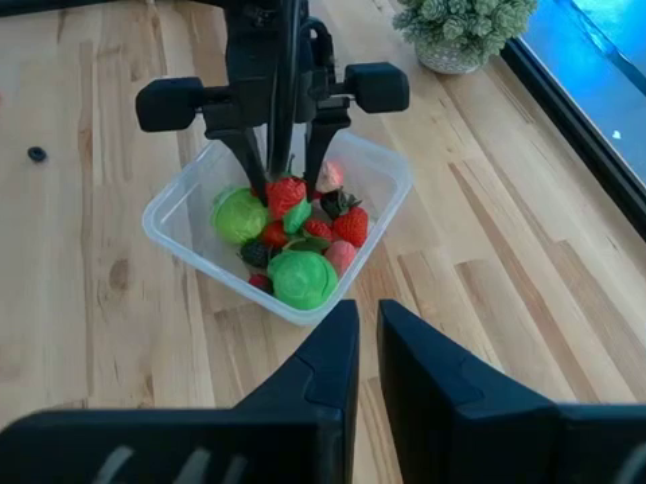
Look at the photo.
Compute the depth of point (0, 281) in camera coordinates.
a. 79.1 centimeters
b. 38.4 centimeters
b
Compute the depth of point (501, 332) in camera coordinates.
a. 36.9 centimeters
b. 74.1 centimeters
a
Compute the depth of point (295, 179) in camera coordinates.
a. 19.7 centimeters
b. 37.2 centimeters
b
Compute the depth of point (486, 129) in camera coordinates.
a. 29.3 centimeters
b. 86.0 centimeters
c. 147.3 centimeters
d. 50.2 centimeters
d
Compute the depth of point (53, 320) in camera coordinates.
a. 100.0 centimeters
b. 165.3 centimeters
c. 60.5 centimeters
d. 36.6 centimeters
d
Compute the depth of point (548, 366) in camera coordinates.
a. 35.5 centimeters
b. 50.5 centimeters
a
